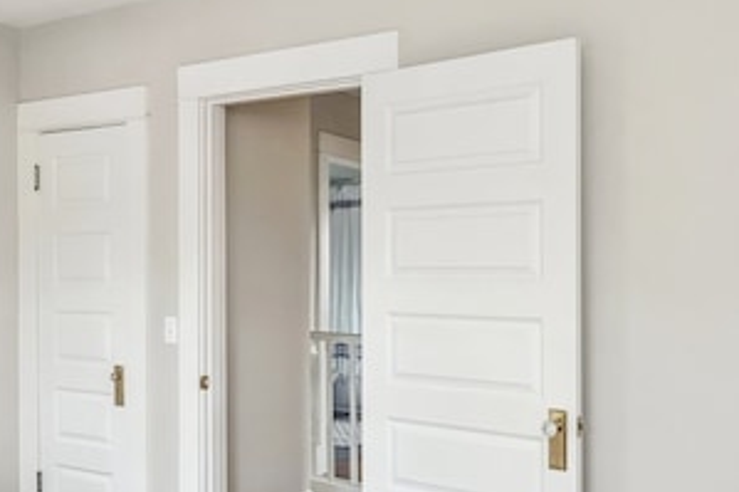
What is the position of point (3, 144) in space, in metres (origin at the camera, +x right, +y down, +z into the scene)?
(-1.78, -0.49, 4.21)

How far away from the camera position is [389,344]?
3044 millimetres

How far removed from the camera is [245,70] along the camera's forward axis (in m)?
3.53

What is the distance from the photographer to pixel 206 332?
12.0 ft

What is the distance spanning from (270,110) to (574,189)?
2.04 m

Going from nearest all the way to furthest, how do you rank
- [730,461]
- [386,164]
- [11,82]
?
[730,461]
[386,164]
[11,82]

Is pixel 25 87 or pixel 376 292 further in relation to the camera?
pixel 25 87

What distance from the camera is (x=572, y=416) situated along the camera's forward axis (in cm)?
264

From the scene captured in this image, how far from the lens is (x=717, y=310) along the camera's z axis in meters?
2.59

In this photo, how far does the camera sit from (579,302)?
2.68 m

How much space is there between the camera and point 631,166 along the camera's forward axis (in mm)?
2747

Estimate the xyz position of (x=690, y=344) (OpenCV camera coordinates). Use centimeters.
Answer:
(95, 30, 262)

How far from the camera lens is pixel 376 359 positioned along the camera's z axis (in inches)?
121

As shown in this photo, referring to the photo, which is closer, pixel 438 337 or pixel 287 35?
pixel 438 337

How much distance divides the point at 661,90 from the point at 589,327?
2.43 ft

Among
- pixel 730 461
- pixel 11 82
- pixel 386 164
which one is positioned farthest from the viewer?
pixel 11 82

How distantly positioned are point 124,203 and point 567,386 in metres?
2.21

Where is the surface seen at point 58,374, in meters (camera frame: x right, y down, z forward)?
(-1.52, 0.63, 4.10)

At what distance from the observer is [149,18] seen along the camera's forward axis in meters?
3.87

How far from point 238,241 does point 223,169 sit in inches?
16.7

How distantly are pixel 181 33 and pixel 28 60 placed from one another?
101cm

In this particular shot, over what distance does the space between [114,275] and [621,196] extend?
2.28 metres

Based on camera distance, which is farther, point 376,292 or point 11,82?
point 11,82
